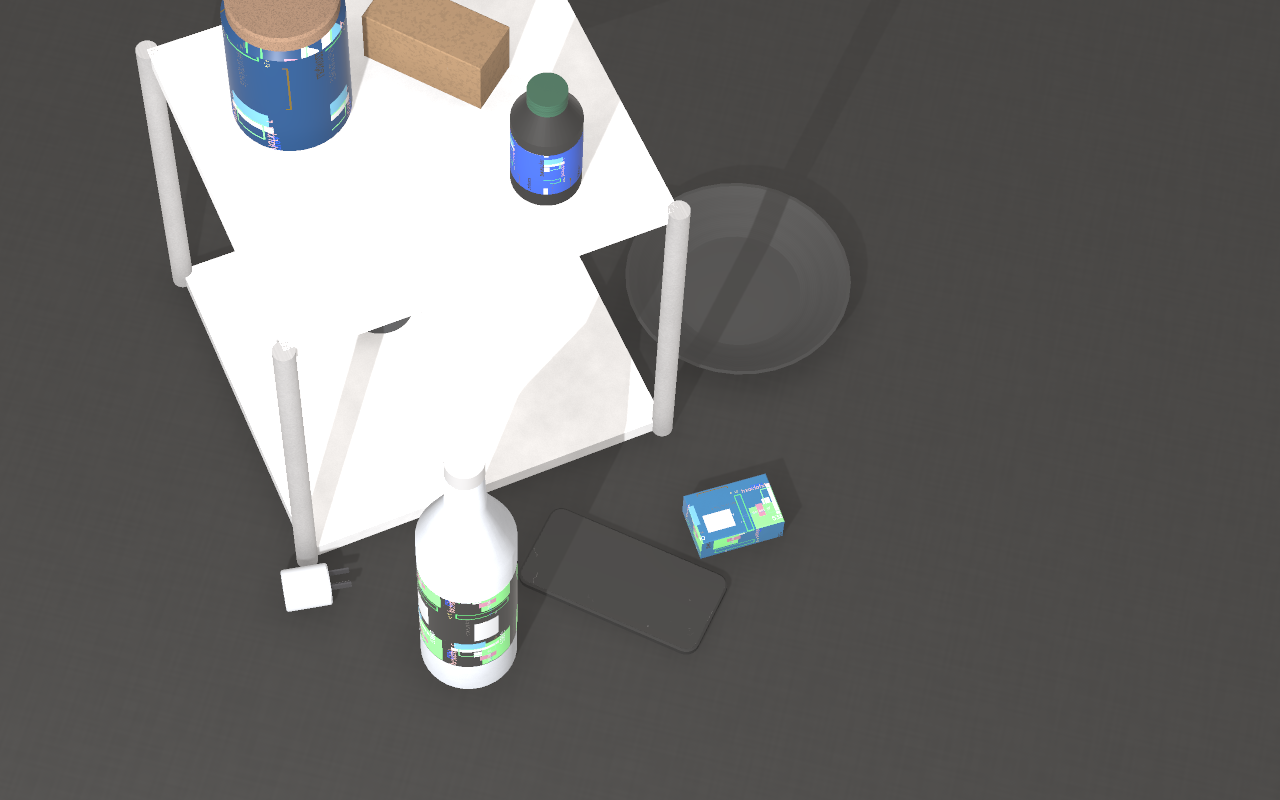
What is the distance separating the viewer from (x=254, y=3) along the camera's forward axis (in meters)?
2.374

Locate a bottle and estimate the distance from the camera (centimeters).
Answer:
[467,577], 246.0 centimeters

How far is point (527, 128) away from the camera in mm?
2394

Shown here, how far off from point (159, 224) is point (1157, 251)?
0.846 m

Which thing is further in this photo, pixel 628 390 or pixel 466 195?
pixel 628 390

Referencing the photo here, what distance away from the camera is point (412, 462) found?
2.706m

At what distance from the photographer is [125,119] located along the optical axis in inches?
113.39

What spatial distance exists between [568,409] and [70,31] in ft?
1.903

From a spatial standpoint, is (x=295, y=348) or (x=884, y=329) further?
(x=884, y=329)

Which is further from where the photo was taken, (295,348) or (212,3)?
(212,3)

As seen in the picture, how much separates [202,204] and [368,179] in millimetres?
408

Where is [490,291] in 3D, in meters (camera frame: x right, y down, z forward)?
(-0.124, -0.090, 2.789)

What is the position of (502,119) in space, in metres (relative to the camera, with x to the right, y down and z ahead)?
(-0.103, -0.209, 2.500)

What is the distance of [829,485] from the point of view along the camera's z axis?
2.724 metres

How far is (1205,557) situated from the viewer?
270.3 cm

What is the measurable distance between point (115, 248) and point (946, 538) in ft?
2.416

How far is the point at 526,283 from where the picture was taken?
2.795 metres

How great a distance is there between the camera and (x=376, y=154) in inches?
97.66
